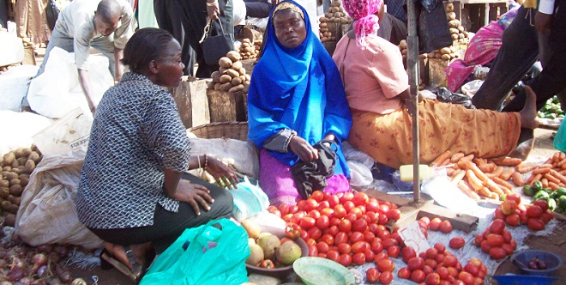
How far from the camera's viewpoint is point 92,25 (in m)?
4.49

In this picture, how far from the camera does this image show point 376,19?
11.9 feet

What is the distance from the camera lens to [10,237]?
3.06 meters

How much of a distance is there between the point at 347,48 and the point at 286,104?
64 centimetres

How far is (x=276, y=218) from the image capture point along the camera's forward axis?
298 centimetres

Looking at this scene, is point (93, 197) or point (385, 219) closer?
point (93, 197)

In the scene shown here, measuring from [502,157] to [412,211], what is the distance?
3.94 feet

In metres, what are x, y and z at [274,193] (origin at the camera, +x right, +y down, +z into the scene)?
(-0.05, 0.33, 3.38)

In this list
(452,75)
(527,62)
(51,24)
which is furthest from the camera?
(51,24)

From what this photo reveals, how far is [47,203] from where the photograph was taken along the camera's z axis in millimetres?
2883

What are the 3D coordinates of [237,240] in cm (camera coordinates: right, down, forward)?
(-21, 45, 239)

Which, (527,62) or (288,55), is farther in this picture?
(527,62)

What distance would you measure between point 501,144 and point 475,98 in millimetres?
816

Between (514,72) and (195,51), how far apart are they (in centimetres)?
301

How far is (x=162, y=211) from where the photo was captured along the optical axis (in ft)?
8.43

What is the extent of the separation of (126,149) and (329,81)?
172 cm

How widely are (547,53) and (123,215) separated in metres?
3.22

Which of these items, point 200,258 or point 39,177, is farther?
point 39,177

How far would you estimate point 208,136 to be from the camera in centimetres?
406

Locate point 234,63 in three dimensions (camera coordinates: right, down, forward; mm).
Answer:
(-384, -628, 4176)

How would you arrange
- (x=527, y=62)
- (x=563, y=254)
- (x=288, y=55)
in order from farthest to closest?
1. (x=527, y=62)
2. (x=288, y=55)
3. (x=563, y=254)

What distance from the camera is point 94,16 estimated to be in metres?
4.43

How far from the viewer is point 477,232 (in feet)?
9.91
